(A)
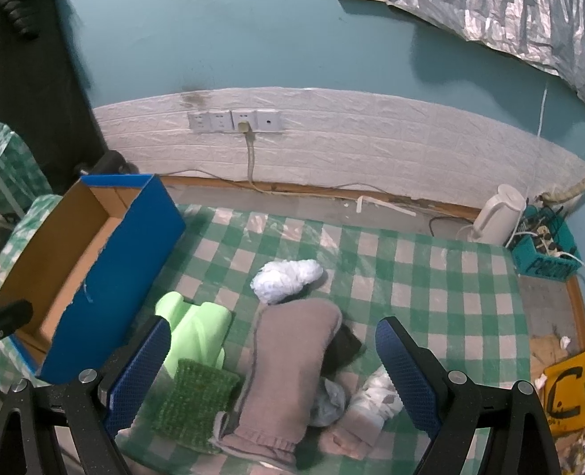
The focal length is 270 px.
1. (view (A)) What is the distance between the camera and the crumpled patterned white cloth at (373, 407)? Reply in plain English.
The camera is separated from the crumpled patterned white cloth at (373, 407) by 23.7 cm.
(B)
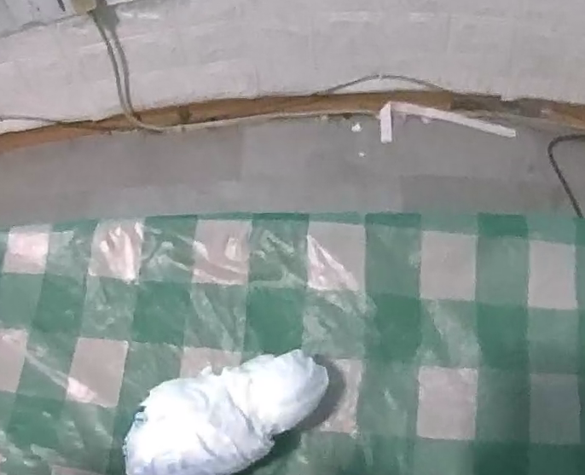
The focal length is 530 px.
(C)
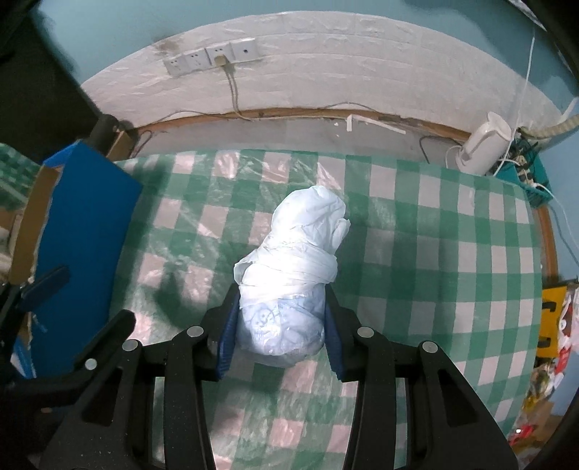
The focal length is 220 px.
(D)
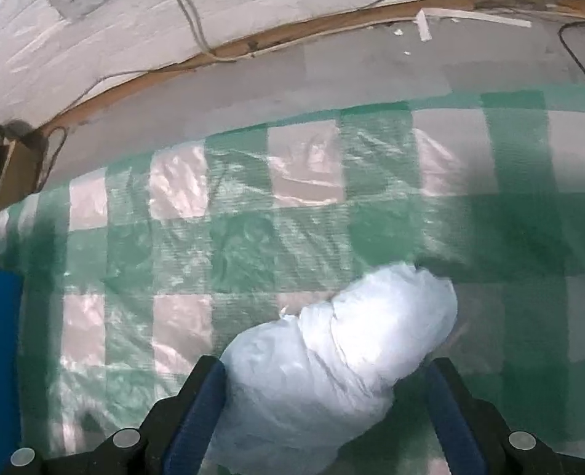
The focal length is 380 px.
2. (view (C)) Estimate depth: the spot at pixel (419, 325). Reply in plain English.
The distance between the lens and the spot at pixel (419, 325) is 18.3 cm.
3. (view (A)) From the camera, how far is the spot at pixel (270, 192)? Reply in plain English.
The picture puts the spot at pixel (270, 192) at a depth of 105.0 cm.
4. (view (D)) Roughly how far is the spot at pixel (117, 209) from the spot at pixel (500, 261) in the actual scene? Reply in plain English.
The segment joining the spot at pixel (117, 209) and the spot at pixel (500, 261) has a length of 17.4 cm.
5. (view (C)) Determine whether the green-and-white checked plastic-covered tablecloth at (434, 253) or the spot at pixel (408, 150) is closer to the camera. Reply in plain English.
Comparing the green-and-white checked plastic-covered tablecloth at (434, 253) with the spot at pixel (408, 150), the nearer to the camera is the green-and-white checked plastic-covered tablecloth at (434, 253).
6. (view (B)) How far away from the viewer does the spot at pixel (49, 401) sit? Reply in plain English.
Relative to the camera, the spot at pixel (49, 401) sits at a depth of 24.1 cm.
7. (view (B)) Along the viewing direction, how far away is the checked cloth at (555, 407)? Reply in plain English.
The distance between the lens and the checked cloth at (555, 407) is 23.2 cm.
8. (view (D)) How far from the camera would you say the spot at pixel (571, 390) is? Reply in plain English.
From where the picture was taken, the spot at pixel (571, 390) is about 11.2 cm away.
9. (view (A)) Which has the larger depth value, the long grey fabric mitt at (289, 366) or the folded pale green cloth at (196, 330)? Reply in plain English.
Depth comparison of the long grey fabric mitt at (289, 366) and the folded pale green cloth at (196, 330): the farther is the folded pale green cloth.
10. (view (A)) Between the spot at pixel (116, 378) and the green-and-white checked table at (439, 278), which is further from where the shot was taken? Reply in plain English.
Seen from the camera, of the green-and-white checked table at (439, 278) and the spot at pixel (116, 378) the further one is the green-and-white checked table at (439, 278).
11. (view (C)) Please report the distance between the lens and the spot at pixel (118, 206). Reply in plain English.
The range from the camera to the spot at pixel (118, 206) is 21.0 cm.
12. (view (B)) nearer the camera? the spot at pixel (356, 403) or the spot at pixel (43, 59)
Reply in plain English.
Measured from the camera, the closer of the spot at pixel (356, 403) and the spot at pixel (43, 59) is the spot at pixel (356, 403).
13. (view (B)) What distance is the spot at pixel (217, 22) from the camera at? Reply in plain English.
From the lens, the spot at pixel (217, 22) is about 73.0 cm away.
